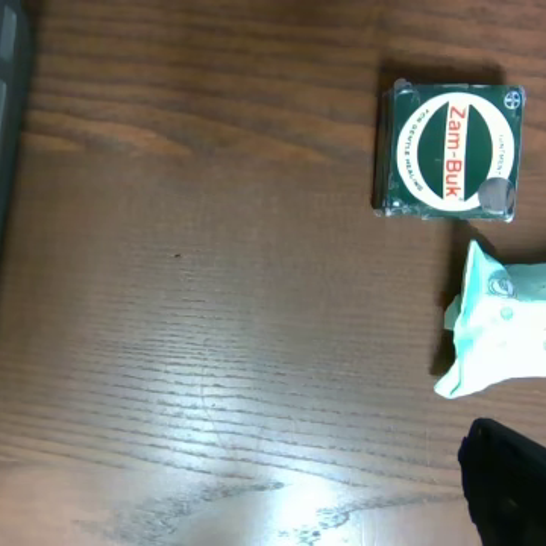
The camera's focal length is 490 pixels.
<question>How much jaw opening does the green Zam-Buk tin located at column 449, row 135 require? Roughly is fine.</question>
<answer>7 centimeters.</answer>
